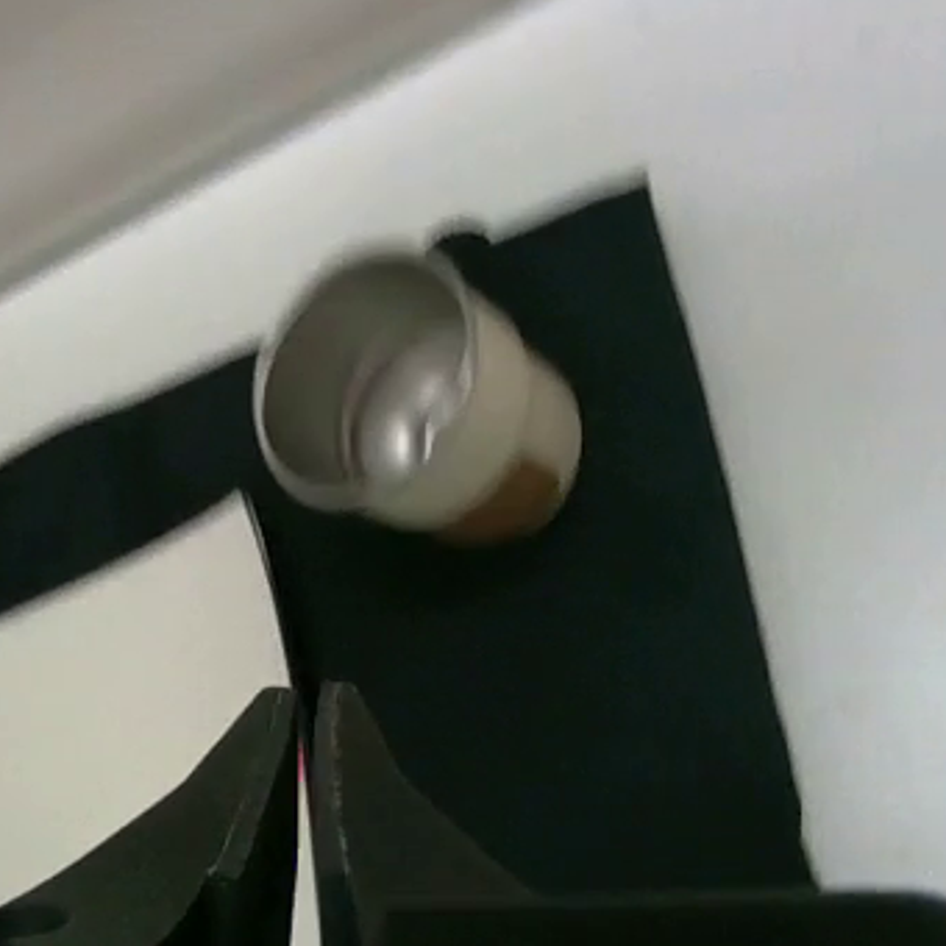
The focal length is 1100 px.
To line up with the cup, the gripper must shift right.
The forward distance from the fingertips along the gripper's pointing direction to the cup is 0.18 m.
